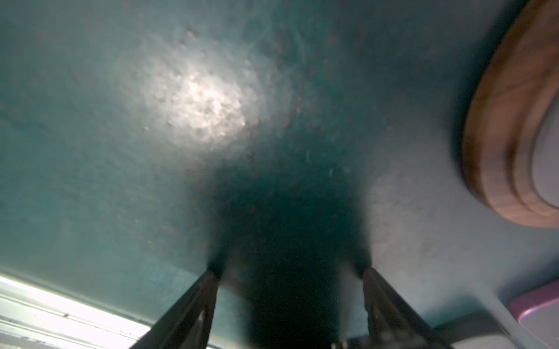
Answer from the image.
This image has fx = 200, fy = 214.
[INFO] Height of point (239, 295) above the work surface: 0 millimeters
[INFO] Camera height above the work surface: 58 millimeters
